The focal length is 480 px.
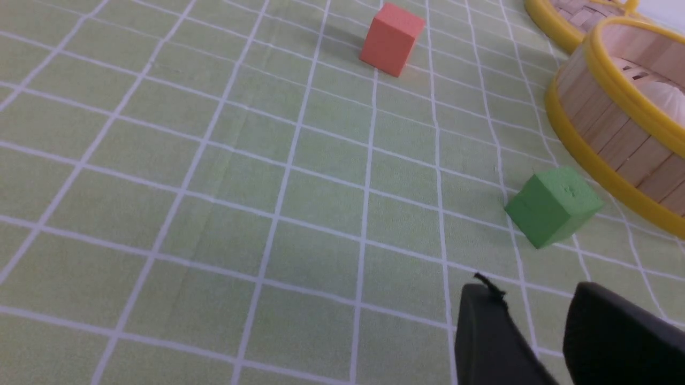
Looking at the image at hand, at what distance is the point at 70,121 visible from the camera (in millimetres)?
251

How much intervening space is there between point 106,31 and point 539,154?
31.6cm

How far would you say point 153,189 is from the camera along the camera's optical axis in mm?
239

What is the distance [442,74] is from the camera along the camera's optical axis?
0.409 meters

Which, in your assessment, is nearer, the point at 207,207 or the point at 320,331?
the point at 320,331

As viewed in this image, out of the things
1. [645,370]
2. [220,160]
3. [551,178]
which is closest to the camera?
[645,370]

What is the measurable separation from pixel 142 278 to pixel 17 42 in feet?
0.570

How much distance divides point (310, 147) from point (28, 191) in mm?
146

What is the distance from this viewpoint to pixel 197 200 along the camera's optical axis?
243 mm

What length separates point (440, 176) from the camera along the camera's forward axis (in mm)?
317

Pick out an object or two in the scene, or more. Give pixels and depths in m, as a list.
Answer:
- green cube (554,206): 0.284 m

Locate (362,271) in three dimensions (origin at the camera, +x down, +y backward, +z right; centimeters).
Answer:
(3.7, -24.6, 0.8)

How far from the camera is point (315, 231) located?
25.4 centimetres

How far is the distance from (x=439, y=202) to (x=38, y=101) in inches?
9.05

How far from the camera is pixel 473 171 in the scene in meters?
0.333

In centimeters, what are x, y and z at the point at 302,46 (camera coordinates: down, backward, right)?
(-11.5, -36.8, -3.2)

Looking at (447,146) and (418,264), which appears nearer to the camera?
(418,264)

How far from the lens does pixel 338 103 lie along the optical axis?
0.335 metres
